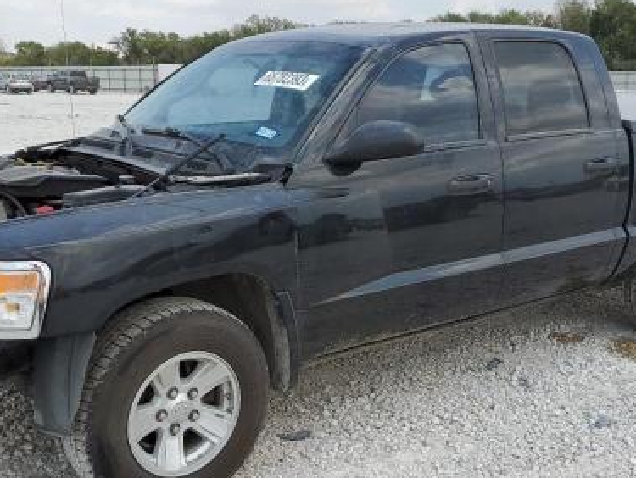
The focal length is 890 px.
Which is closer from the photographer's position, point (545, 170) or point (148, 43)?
point (545, 170)

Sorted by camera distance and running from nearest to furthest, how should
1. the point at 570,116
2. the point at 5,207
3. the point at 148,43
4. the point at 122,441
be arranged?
the point at 122,441
the point at 5,207
the point at 570,116
the point at 148,43

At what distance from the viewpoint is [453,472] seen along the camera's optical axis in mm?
3863

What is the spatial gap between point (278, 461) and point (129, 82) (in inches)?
2323

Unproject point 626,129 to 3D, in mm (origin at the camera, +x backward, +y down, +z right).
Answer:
(-5035, -611, 1726)

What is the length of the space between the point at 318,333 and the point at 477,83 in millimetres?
1488

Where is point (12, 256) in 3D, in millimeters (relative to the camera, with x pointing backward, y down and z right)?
(-3014, 60, -1034)

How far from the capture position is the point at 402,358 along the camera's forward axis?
5.16 meters

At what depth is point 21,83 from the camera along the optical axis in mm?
51028

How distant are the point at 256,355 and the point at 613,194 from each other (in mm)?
2419

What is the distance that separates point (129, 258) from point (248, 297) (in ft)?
2.32

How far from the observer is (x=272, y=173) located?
3719 mm

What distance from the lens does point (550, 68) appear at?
15.6ft

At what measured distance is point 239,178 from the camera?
367 centimetres

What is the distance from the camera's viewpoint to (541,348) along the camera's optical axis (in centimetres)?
539

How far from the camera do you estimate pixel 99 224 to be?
323cm

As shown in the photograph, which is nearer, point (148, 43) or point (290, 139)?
point (290, 139)

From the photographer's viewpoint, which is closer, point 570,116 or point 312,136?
point 312,136

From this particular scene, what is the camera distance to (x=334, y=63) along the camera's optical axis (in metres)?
4.07

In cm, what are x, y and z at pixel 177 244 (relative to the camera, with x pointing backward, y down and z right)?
(-333, 2, -53)

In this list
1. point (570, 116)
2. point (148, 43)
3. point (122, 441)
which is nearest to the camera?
point (122, 441)

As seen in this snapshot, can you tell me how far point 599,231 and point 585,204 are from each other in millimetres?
231

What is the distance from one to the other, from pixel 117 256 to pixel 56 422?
0.64 metres
